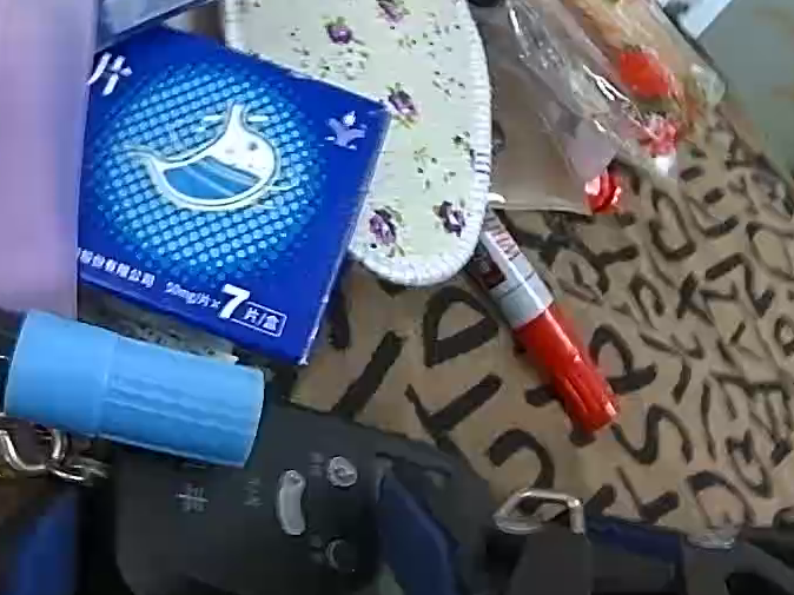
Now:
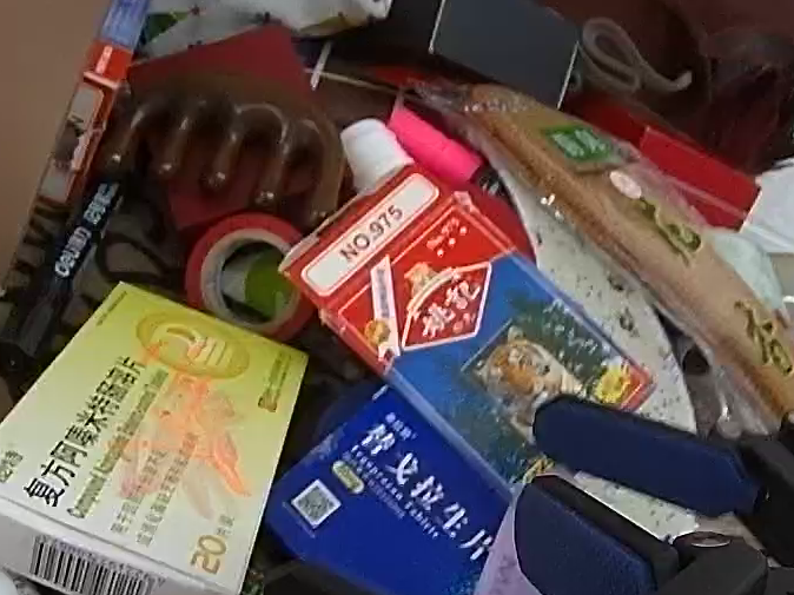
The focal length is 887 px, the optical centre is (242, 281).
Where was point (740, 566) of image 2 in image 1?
on the gripper
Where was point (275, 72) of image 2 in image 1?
out of view
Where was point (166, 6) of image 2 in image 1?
out of view
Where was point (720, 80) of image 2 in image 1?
out of view
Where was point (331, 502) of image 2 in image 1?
out of view
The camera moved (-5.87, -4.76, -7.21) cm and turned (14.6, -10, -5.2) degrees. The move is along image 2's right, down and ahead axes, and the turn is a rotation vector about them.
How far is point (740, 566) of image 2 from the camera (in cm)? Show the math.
Same point in image 1: it moves with the camera, so can't triangulate
Depth ≈ 8.5 cm
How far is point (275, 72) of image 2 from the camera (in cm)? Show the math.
Same point in image 1: out of view, so can't triangulate
Depth ≈ 34.3 cm
